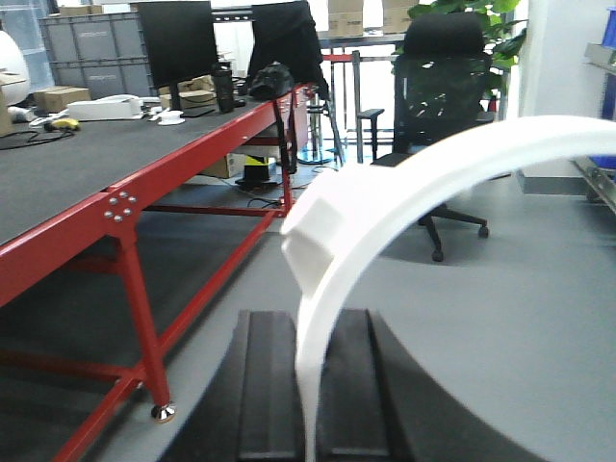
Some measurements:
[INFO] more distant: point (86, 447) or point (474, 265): point (474, 265)
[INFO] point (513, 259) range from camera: 7.0 ft
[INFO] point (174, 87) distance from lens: 6.5 ft
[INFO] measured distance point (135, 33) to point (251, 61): 2.0 ft
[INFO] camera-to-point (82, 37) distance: 7.5 ft
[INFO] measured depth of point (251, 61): 8.5 ft
